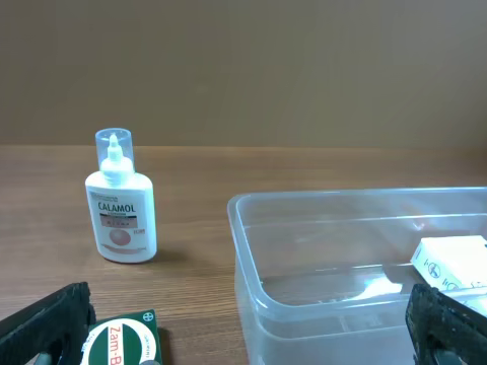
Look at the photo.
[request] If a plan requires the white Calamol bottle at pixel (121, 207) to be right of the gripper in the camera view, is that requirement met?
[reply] No.
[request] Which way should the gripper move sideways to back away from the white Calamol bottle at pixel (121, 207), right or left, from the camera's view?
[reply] Right.
